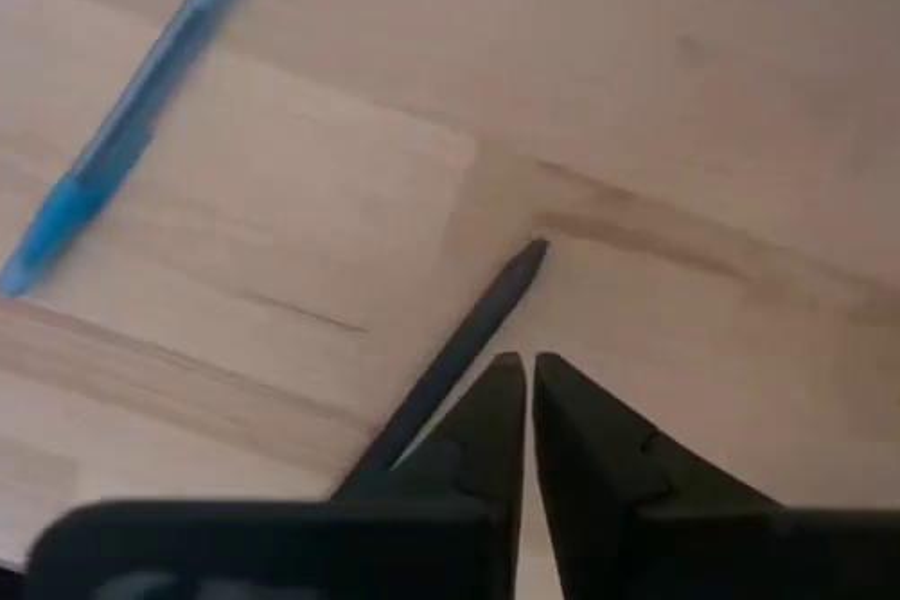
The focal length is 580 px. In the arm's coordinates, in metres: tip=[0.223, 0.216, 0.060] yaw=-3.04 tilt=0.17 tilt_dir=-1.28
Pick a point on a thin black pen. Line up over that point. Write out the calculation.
Thin black pen: at (473, 329)
Spot straight below the gripper: (515, 293)
Error right in the picture: about -0.012 m
Error up in the picture: about -0.011 m
Picture right, in the arm's axes = (cos(yaw), sin(yaw)) = (cos(-3.04), sin(-3.04)) = (-0.995, -0.101)
Picture up, in the arm's axes = (-sin(yaw), cos(yaw)) = (0.101, -0.995)
Move = error right * picture right + error up * picture up = -0.012 * (-0.995, -0.101) + (-0.011) * (0.101, -0.995) = (0.011, 0.012) m
Goal = tip + move = (0.223, 0.216) + (0.011, 0.012) = (0.234, 0.228) m
Distance to move = sqrt(0.011^2 + 0.012^2) = 0.016 m
Lined up already (within 0.02 m)? 0.016 < 0.02, so yes
